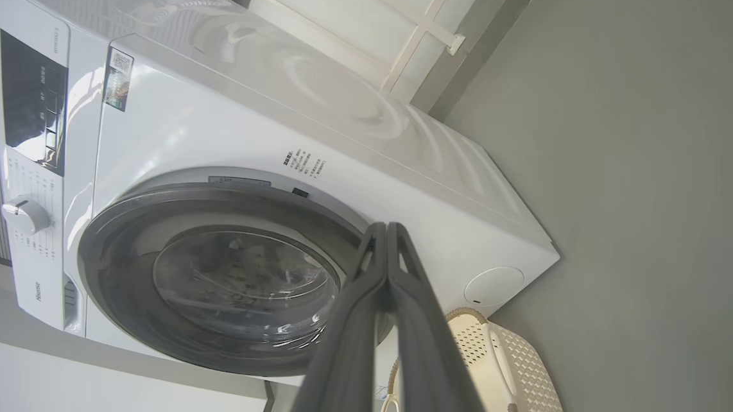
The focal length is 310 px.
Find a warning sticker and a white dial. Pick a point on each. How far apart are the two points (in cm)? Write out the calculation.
Warning sticker: at (305, 162), depth ≈ 37.8 cm
White dial: at (26, 217), depth ≈ 40.7 cm
Gap across the image ≈ 40.1 cm
Depth gap = 40.7 − 37.8 = 2.9 cm
Distance = √(gap across the image² + depth gap²) = √(40.1² + 2.9²) = 40.2 cm
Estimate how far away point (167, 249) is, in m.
0.425
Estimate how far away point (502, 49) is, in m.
0.926
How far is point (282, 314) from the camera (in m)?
0.590
